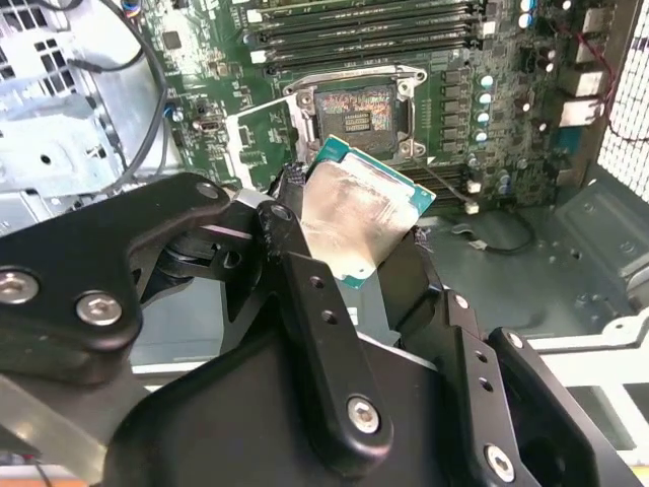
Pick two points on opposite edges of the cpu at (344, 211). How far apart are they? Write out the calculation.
Physical span ≈ 4.1 cm
Edge pixels: (303, 187), (397, 242)
Apparent span = √((397 − 303)² + (242 − 187)²) = 109 px
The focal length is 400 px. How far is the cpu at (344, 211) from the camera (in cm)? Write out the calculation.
Depth = focal length × physical span ÷ apparent span = 400 × 4.1 ÷ 109 = 15.0 cm
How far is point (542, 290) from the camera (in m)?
0.266
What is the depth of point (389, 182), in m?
0.137
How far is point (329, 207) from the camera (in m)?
0.142
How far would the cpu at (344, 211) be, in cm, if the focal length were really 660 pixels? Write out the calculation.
Depth = focal length × physical span ÷ apparent span = 660 × 4.1 ÷ 109 = 24.8 cm
